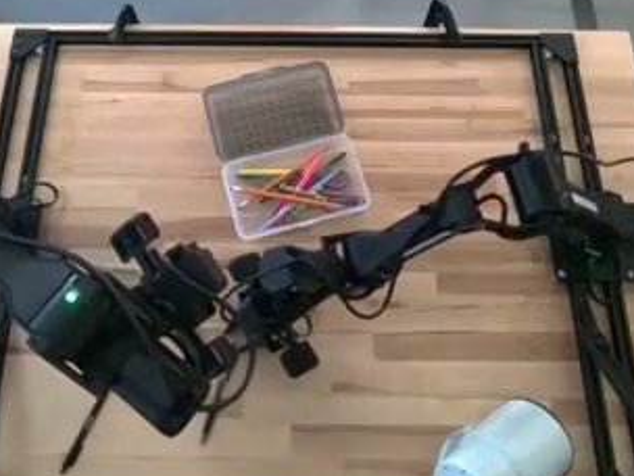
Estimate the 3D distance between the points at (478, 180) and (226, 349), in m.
0.335
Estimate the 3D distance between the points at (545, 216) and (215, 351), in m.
0.376
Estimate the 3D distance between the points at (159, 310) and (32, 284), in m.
0.134
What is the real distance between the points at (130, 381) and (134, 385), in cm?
0.5
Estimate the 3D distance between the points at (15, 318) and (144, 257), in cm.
17.7
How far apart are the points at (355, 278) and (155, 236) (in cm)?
31.0
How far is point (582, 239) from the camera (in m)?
0.911
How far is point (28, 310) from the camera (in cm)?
52.3
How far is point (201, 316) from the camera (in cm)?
66.8
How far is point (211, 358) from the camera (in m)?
0.651
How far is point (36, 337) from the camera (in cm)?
50.8
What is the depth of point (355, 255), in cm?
87.7
